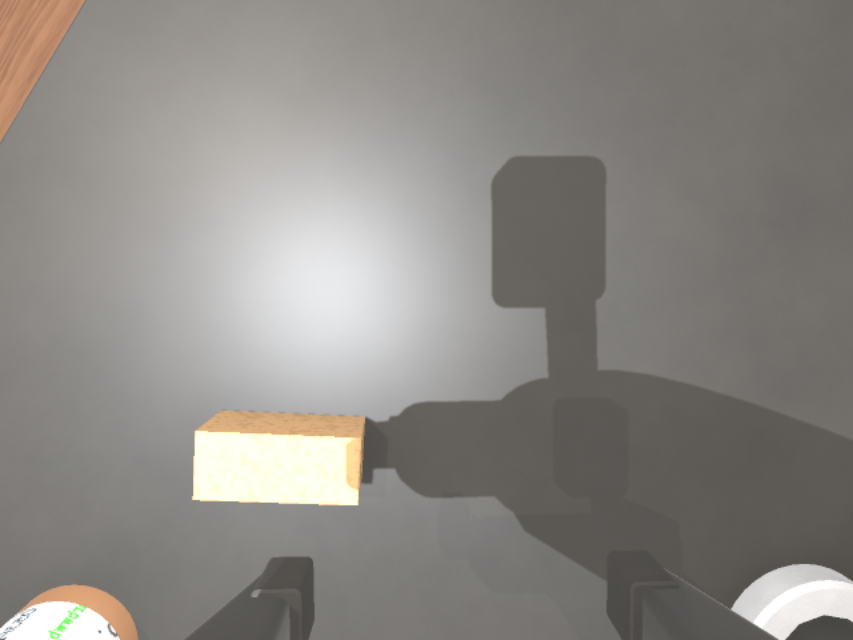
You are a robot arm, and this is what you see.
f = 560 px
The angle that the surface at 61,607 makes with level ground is 89°.
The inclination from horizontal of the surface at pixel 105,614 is 89°.
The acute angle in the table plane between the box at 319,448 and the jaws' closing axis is 4°.
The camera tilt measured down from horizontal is 84°.
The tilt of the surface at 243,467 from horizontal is 0°.
